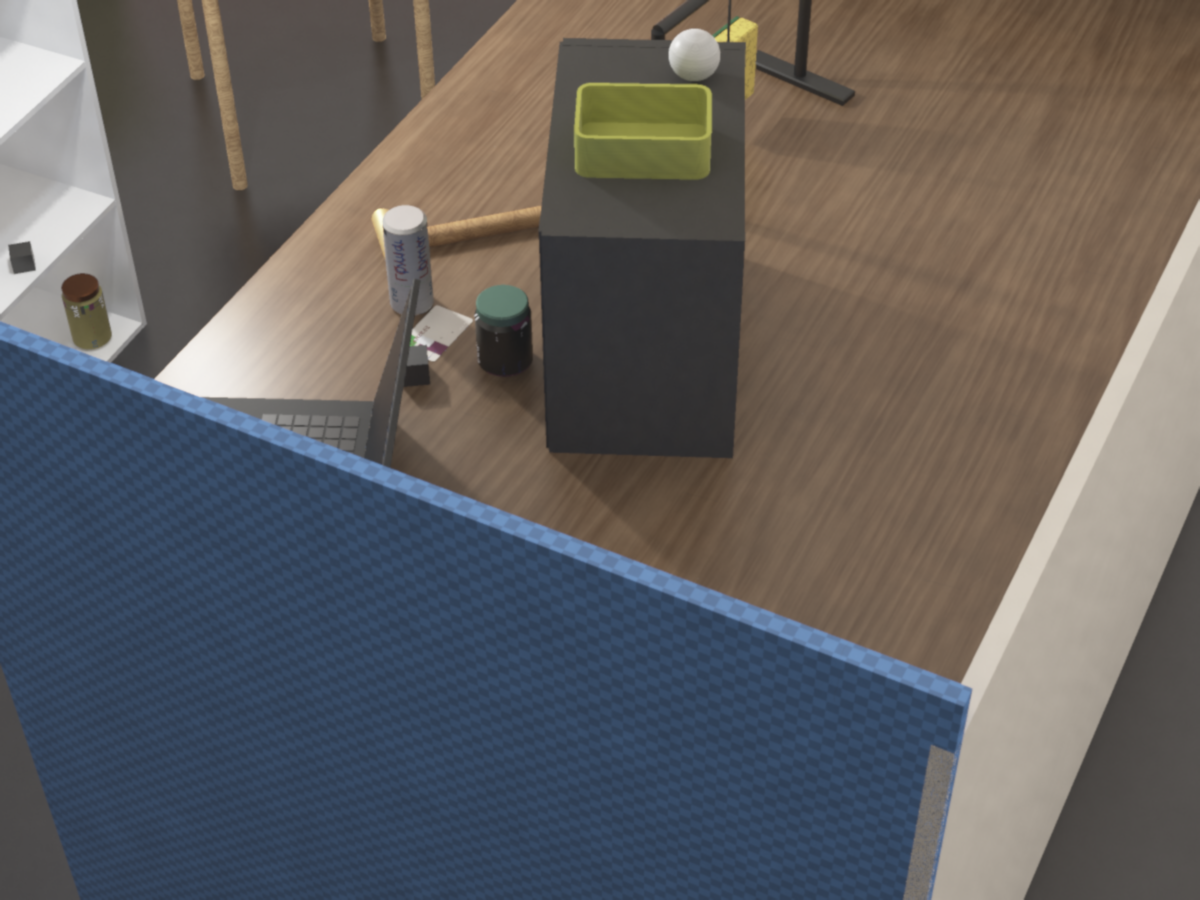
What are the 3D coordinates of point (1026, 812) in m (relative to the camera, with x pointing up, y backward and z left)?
(-0.424, -2.426, -0.499)

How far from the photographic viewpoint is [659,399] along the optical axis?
227.9cm

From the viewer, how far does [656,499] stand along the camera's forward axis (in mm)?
2295

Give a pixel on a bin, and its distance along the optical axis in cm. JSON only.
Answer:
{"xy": [643, 131], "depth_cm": 224.0}

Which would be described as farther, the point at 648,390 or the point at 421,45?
the point at 421,45

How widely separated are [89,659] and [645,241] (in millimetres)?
755

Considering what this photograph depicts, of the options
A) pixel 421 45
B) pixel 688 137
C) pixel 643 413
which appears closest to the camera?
pixel 688 137

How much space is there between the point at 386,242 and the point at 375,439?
1.048 feet

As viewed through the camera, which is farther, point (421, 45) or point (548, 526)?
point (421, 45)

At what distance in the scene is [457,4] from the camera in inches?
171.74

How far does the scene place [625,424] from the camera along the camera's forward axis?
2.309 m

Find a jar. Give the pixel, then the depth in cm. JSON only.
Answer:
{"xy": [503, 330], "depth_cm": 237.8}

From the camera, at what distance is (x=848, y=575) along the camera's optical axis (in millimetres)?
2216

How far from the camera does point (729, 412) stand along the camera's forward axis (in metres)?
2.288

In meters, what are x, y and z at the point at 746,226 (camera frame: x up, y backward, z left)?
(0.283, -2.626, -0.185)

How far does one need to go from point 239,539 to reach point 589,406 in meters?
0.494

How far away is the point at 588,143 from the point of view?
2.157 meters

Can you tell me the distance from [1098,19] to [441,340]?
3.669 feet

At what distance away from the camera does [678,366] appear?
224.2cm
